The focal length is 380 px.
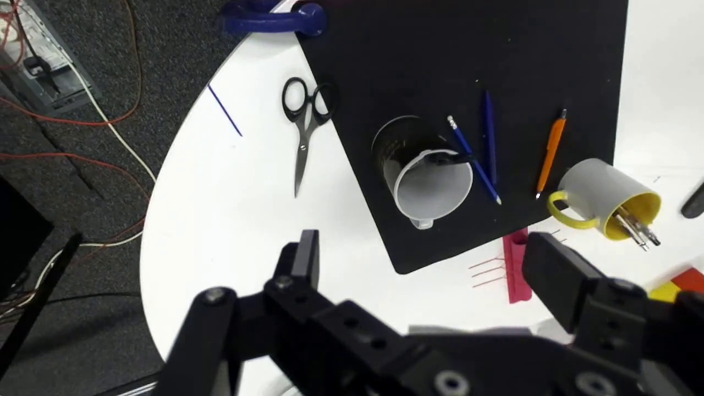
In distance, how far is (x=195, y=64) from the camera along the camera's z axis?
104.8 cm

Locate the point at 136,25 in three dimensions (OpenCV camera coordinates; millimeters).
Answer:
(-540, -443, 967)

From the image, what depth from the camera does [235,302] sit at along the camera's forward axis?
10.8cm

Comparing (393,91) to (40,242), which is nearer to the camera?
(393,91)

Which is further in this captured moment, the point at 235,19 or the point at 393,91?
the point at 393,91

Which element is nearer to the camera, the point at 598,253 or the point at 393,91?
the point at 393,91

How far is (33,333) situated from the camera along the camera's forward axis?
4.654 ft

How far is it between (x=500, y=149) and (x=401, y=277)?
25.3 cm

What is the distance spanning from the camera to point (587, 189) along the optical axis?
54.2cm

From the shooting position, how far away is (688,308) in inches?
4.04

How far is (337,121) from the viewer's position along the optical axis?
445 millimetres

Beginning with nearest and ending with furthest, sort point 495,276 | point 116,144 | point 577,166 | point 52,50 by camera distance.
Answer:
point 577,166 → point 495,276 → point 52,50 → point 116,144

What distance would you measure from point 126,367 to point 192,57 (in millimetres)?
1373

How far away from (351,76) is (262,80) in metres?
0.097

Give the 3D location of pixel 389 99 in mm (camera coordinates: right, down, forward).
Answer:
(51, -115, 444)

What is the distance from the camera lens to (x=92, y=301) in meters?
1.397

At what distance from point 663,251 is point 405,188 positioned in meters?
0.613

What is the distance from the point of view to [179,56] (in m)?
1.028

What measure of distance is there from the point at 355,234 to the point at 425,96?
217mm

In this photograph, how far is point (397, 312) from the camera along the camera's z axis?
66.7cm

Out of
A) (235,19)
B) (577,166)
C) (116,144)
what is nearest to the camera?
(235,19)

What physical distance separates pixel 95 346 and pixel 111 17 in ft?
4.197

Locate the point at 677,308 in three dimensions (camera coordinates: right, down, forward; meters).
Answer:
(0.094, 0.031, 0.107)
